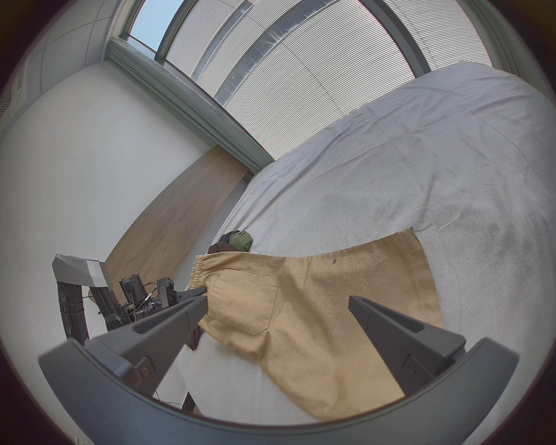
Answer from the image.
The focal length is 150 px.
Question: distance camera the surface at 274,273
[A] 49 cm [B] 31 cm
Answer: B

Question: distance camera the surface at 196,128
[A] 256 cm [B] 77 cm [C] 115 cm [D] 171 cm
Answer: C

Question: distance camera the surface at 183,268
[A] 176 cm [B] 82 cm
Answer: B

Question: distance camera the surface at 218,180
[A] 117 cm [B] 75 cm [C] 48 cm
Answer: A

